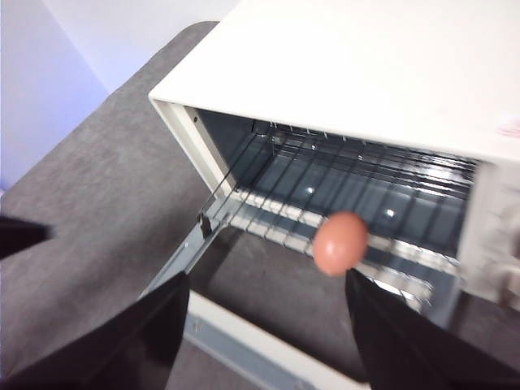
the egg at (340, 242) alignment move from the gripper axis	6.2cm to the right, 7.7cm down
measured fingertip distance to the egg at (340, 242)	19.4cm
